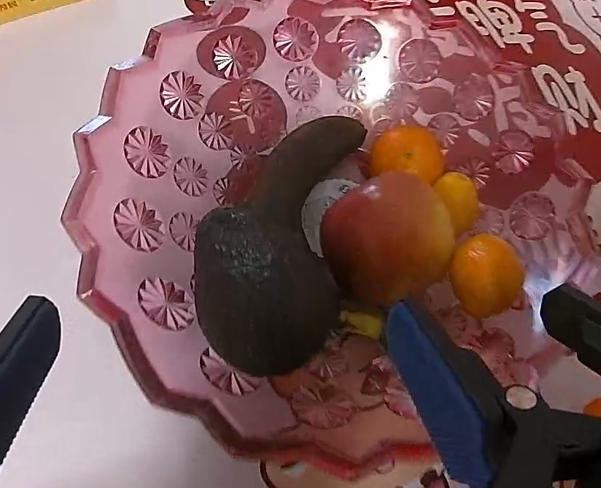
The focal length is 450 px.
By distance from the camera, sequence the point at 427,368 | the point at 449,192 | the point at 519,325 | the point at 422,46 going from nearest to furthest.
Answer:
the point at 427,368 < the point at 519,325 < the point at 449,192 < the point at 422,46

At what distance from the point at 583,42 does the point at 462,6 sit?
0.492 ft

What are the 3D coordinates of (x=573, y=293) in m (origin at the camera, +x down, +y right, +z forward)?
(0.019, 0.090, 0.127)

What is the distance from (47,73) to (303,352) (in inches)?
11.50

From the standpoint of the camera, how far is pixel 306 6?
0.26 metres

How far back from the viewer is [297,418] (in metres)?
0.17

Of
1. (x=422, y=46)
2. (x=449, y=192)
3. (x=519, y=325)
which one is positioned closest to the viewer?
(x=519, y=325)

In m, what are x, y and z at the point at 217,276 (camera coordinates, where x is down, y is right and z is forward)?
(0.013, -0.032, 0.176)

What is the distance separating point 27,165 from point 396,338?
0.27 metres

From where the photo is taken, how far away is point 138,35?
1.042ft

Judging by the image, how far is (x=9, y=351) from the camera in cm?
8.0

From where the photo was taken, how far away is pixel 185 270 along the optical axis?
8.68 inches

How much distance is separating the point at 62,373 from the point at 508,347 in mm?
233

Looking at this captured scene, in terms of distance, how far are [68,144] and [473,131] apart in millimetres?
272

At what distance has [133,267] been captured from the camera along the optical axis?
0.20m

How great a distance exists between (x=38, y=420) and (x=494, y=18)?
485mm

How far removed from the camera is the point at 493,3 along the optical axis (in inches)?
14.80

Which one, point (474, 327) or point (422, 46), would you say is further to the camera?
point (422, 46)

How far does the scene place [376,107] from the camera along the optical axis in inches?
11.27

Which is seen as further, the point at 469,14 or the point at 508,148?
the point at 469,14

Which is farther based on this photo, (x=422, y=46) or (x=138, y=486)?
(x=422, y=46)

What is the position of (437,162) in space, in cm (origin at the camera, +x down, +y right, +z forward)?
(-4.5, 8.1, 25.0)

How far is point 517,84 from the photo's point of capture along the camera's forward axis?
0.24 metres
